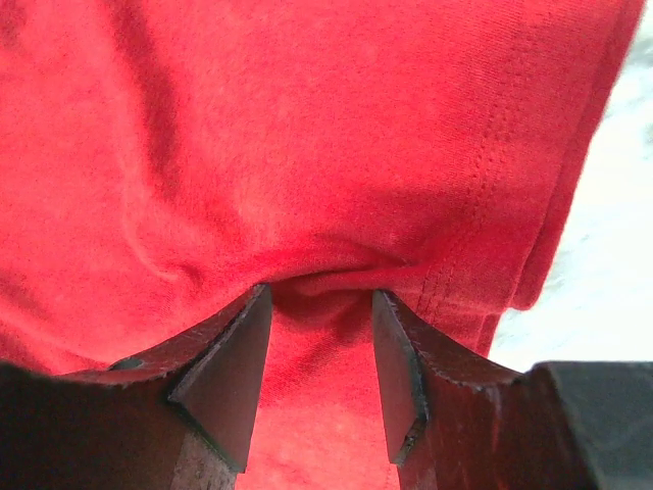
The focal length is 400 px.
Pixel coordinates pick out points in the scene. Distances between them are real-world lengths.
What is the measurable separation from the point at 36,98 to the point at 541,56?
0.166m

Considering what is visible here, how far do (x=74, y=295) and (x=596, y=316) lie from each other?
206 millimetres

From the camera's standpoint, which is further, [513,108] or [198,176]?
[198,176]

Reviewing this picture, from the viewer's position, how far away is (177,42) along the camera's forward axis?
0.416ft

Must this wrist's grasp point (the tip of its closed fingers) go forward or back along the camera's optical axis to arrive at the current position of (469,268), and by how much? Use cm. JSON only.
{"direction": "back", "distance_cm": 1.8}

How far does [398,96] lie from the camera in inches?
4.83

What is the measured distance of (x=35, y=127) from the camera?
0.143 m

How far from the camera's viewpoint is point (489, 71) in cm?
11.6

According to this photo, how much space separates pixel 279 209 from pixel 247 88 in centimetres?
4.0

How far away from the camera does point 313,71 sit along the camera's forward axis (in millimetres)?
124

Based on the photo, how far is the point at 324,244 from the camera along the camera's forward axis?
13.9 centimetres

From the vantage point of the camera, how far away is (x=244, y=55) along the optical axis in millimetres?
125

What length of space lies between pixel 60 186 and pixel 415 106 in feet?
0.438

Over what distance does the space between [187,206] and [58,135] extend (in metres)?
0.054

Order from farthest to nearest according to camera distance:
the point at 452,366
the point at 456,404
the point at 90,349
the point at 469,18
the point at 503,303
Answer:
the point at 90,349
the point at 503,303
the point at 469,18
the point at 452,366
the point at 456,404

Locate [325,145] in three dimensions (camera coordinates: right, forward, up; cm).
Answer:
(-0.3, 13.0, 3.1)

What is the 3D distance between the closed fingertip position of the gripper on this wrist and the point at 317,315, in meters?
0.010

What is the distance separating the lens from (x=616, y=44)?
11.0cm

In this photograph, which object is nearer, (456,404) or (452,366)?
(456,404)

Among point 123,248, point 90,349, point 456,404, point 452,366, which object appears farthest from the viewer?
point 90,349

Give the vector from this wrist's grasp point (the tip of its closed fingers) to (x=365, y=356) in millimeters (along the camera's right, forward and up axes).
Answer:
(17, 6, -26)

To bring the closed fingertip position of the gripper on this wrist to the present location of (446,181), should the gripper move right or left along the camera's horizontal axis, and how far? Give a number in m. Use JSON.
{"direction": "right", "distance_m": 0.040}

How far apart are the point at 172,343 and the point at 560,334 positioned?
135 millimetres

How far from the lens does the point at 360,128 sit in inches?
5.01

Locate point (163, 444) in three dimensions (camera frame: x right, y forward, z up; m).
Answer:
(-0.026, 0.061, -0.031)

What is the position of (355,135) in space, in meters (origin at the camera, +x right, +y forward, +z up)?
(0.007, 0.128, 0.034)

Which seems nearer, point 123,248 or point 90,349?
point 123,248
